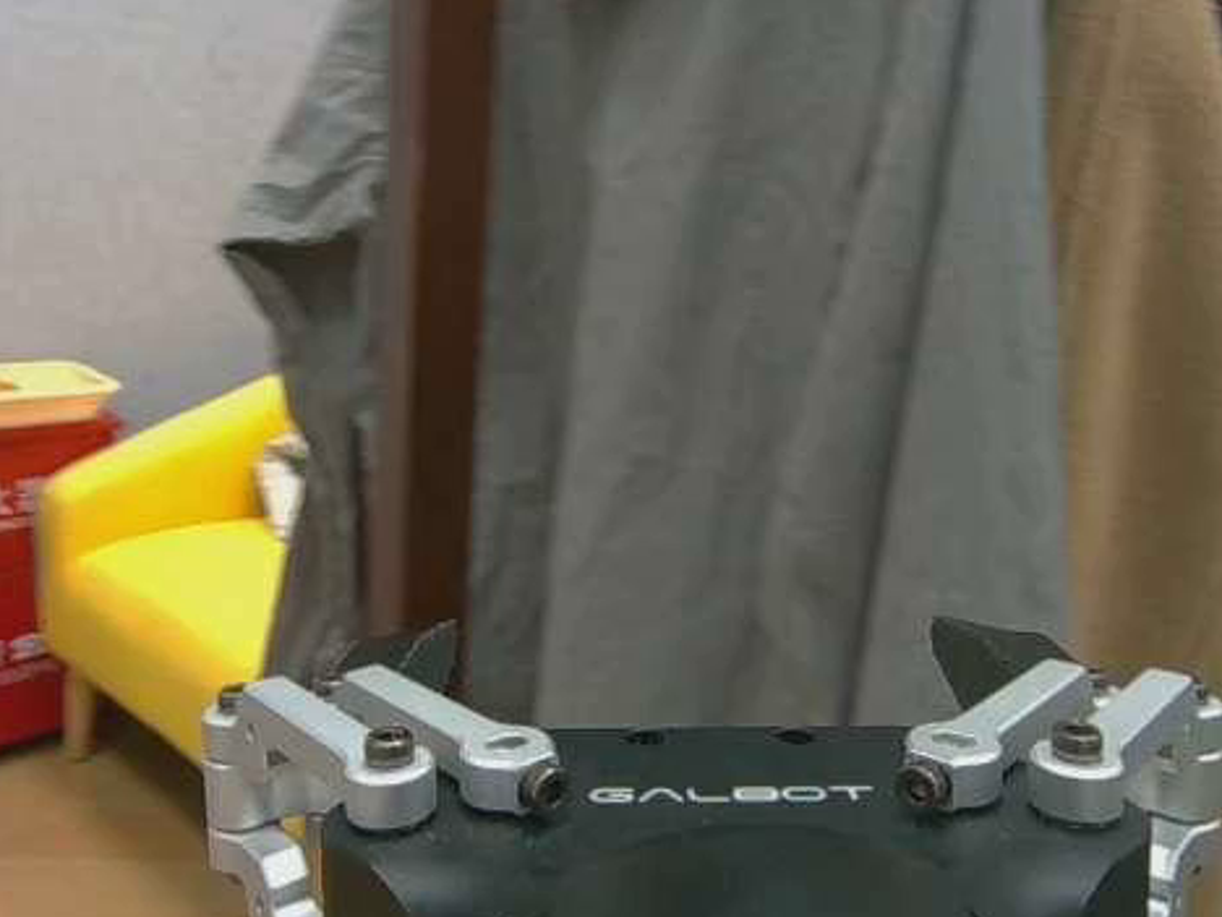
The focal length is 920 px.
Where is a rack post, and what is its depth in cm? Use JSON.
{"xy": [445, 207], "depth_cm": 46.3}
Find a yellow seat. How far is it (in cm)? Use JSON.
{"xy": [199, 576], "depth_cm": 151.0}
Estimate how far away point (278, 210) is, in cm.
55.5
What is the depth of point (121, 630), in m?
1.438
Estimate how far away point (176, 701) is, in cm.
136.8
